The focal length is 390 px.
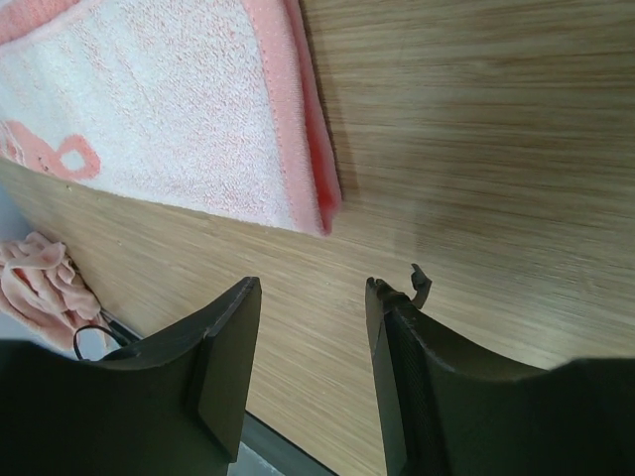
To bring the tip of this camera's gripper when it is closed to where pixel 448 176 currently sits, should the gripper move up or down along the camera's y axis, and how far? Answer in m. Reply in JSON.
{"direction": "up", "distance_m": 0.038}

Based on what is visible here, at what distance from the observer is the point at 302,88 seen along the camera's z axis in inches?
5.32

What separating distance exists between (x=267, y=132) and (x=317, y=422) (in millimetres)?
262

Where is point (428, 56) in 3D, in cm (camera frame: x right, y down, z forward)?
(3.0, -5.1, 10.8)

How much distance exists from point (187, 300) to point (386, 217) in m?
0.26

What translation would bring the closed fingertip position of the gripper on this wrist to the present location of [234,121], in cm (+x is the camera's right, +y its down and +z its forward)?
(-3.4, -6.8, 1.8)

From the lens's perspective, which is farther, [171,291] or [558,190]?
[171,291]

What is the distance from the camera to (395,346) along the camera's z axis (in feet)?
0.32

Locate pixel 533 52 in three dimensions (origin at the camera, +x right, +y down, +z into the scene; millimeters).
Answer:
(51, -45, 92)

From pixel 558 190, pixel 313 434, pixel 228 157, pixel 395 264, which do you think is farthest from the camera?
pixel 313 434

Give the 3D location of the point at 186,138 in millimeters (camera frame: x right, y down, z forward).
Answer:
(-68, -51, 198)

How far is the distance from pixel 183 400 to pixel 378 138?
3.96 inches

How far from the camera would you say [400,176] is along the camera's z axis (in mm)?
136

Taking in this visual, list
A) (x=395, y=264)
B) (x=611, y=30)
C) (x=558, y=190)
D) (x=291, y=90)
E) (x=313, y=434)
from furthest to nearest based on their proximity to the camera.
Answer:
(x=313, y=434) > (x=395, y=264) > (x=291, y=90) > (x=558, y=190) > (x=611, y=30)

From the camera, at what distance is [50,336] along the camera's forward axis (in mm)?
656

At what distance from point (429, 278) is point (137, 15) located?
0.547 ft

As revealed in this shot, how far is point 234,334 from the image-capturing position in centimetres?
10.4

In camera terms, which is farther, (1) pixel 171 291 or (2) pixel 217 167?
(1) pixel 171 291

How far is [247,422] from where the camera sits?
46.9cm

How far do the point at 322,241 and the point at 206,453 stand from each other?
114 millimetres

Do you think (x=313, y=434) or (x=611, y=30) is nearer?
(x=611, y=30)

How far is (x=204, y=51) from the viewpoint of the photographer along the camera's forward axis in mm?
155

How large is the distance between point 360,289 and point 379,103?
91 mm

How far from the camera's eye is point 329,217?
0.522 feet

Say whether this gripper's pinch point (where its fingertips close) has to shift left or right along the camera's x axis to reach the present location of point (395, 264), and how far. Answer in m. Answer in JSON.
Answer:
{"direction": "right", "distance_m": 0.035}

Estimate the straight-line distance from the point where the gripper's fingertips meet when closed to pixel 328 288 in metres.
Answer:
0.05

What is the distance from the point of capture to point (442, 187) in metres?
0.13
